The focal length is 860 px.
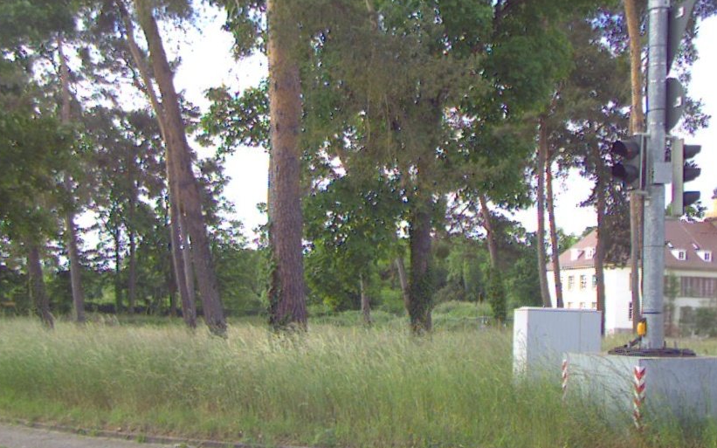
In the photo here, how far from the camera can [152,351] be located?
1142 centimetres

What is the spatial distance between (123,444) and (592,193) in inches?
1986

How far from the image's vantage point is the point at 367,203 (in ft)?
69.8

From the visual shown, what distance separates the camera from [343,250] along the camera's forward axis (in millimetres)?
24268

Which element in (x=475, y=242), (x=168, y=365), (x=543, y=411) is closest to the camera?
(x=543, y=411)

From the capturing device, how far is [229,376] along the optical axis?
10581mm

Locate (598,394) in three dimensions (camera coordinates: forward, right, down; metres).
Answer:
(9.42, 2.56, 1.78)

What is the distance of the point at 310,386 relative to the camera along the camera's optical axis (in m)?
10.1

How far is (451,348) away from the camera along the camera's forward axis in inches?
423

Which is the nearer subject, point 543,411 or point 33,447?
point 33,447

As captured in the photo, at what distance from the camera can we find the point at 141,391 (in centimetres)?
1075

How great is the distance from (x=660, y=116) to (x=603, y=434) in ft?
11.9

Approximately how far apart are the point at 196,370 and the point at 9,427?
2.45 metres

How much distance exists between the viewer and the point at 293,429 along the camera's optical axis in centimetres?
954

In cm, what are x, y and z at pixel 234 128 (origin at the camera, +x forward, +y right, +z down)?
(2427, -353, -254)

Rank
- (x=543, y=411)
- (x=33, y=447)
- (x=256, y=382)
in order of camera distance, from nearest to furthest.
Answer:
(x=33, y=447) → (x=543, y=411) → (x=256, y=382)

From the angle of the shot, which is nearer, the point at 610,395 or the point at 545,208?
the point at 610,395

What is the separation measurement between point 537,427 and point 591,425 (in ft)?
1.80

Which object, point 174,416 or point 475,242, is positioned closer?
point 174,416

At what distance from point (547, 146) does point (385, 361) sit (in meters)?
52.9

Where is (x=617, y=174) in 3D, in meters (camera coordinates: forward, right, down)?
(10.19, 2.89, -0.52)

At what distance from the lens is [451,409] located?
9.88m

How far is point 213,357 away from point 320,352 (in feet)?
4.72
